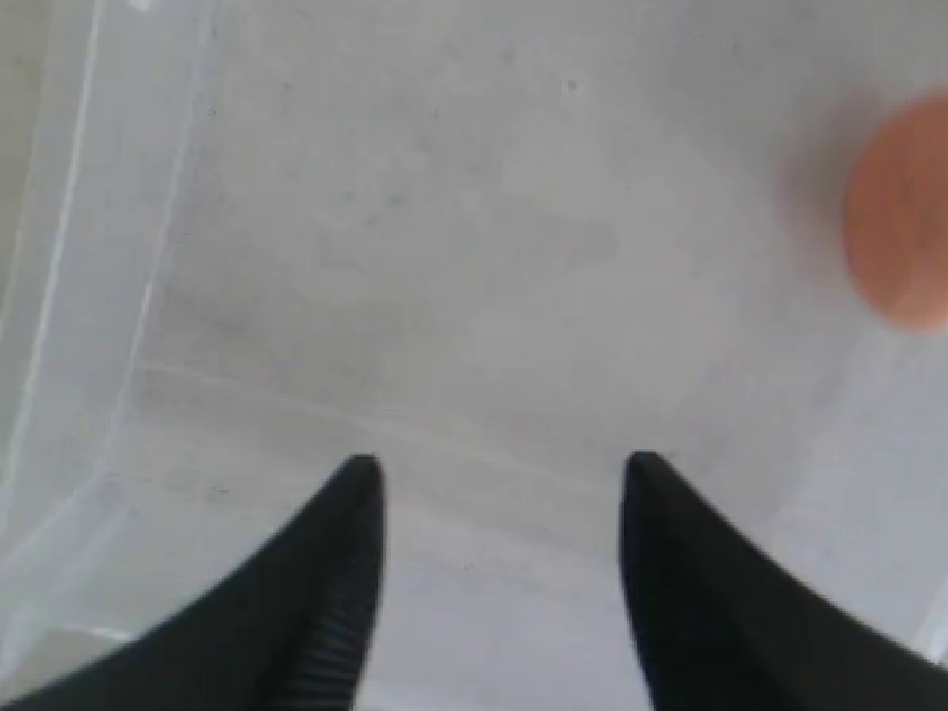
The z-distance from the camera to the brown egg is 20 centimetres.
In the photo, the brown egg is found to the right of the gripper.
